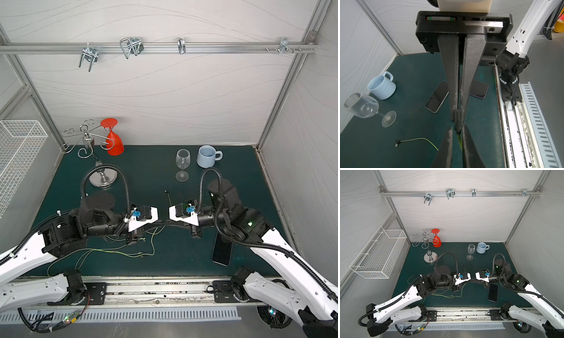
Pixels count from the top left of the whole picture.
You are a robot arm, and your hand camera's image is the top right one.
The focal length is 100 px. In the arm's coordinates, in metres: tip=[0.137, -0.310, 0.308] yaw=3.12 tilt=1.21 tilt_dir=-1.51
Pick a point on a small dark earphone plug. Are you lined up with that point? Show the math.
Small dark earphone plug: at (457, 120)
Going straight down, the gripper lands at: (457, 131)
Offset right in the image ≈ 0.003 m
Offset up in the image ≈ 0.007 m
Image right, in the arm's axes = (cos(yaw), sin(yaw)) = (cos(3.12), sin(3.12)) = (-1.000, 0.022)
Image up, in the arm's axes = (-sin(yaw), cos(yaw)) = (-0.022, -1.000)
Move = offset right * image right + offset up * image up = 0.003 * (-1.000, 0.022) + 0.007 * (-0.022, -1.000) = (-0.003, -0.007) m
New position = tip + move = (0.137, -0.310) + (-0.003, -0.007) = (0.134, -0.317) m
Length of the move = sqrt((-0.003)^2 + (-0.007)^2) = 0.008 m
Lined up (within 0.02 m)? 0.008 < 0.02, so yes
